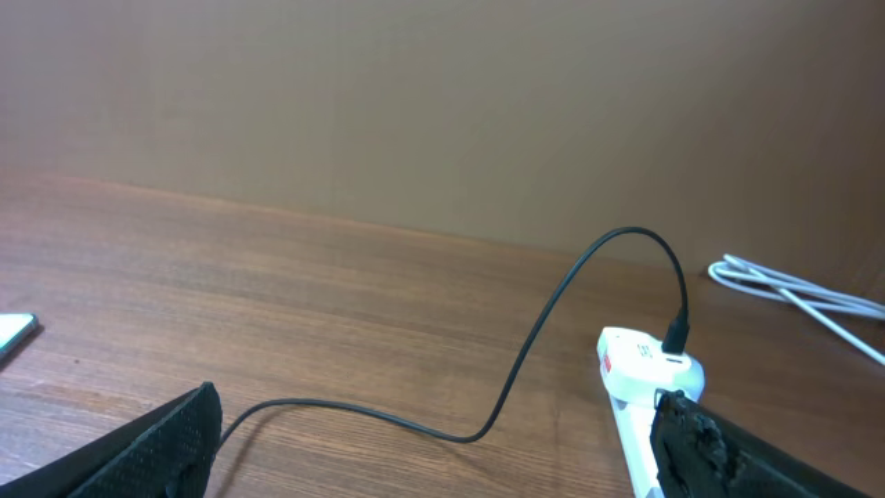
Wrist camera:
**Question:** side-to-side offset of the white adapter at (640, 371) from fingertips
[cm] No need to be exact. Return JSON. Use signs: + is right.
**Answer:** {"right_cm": 14}

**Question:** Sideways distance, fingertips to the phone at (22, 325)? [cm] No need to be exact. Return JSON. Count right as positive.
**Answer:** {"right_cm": -33}

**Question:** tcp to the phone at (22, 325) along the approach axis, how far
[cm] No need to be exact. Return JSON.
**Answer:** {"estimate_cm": 22}

